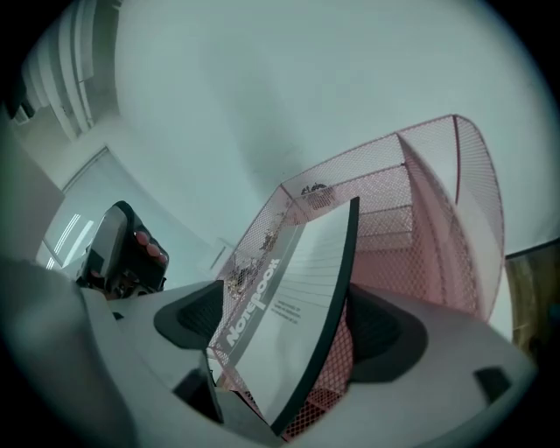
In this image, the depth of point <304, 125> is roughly 15.2 inches.
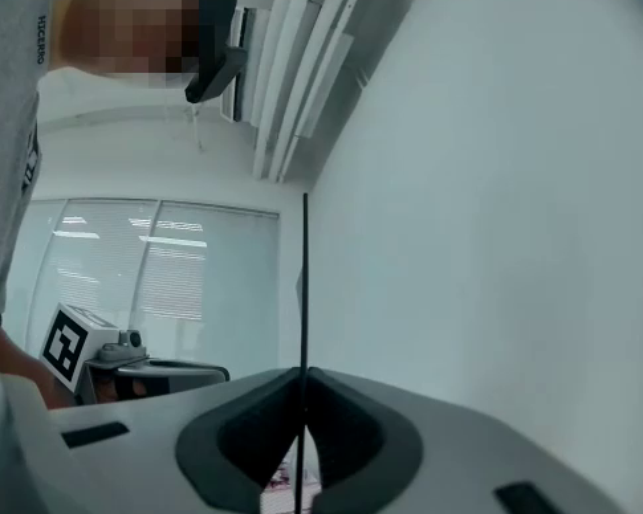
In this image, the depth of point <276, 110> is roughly 54.2 inches.
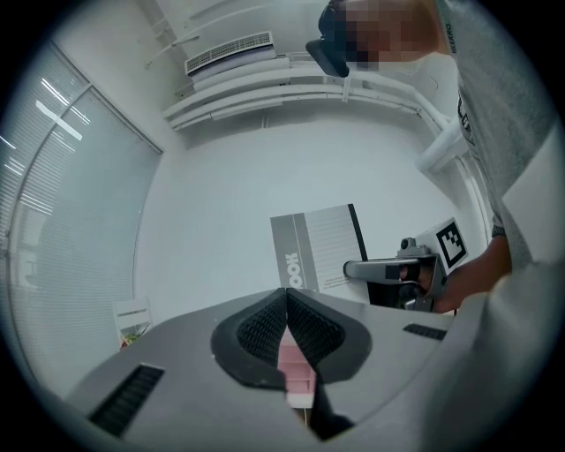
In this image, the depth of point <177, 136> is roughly 51.2 inches.
